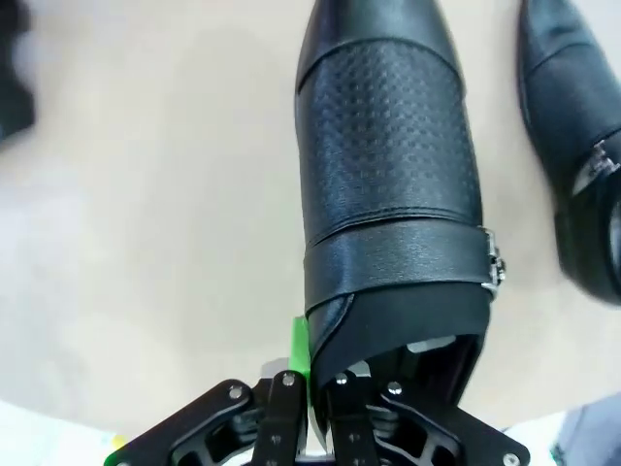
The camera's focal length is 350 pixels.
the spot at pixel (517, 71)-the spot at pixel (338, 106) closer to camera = The spot at pixel (338, 106)
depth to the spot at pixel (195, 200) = 28.6cm
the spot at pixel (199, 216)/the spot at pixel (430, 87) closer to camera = The spot at pixel (430, 87)
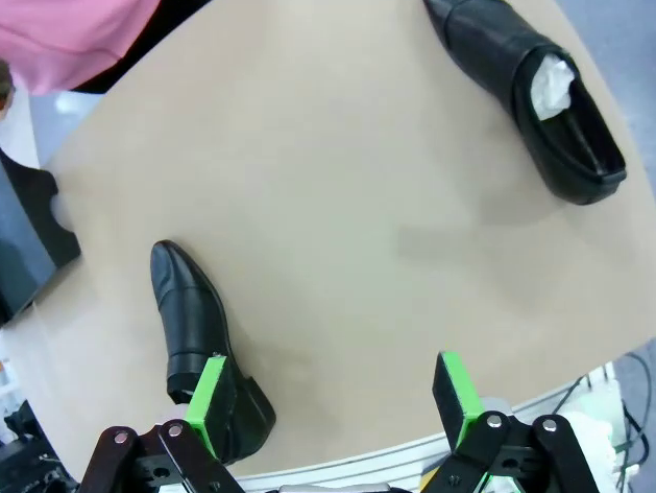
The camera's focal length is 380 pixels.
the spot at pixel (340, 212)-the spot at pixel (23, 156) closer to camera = The spot at pixel (340, 212)
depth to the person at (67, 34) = 43.7cm
